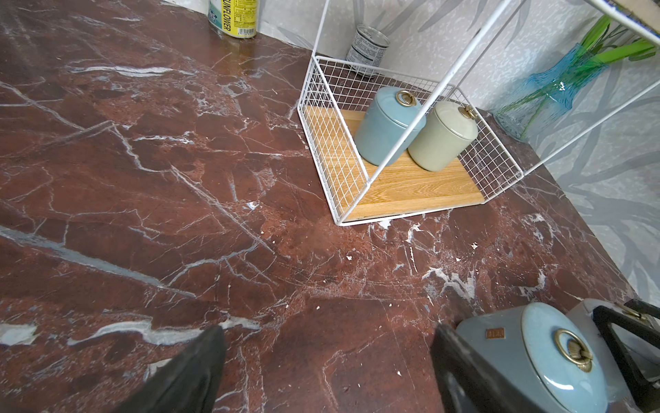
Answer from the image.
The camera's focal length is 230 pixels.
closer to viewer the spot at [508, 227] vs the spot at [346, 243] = spot at [346, 243]
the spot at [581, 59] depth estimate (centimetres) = 51.7
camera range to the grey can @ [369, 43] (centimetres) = 45.0
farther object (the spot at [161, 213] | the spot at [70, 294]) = spot at [161, 213]
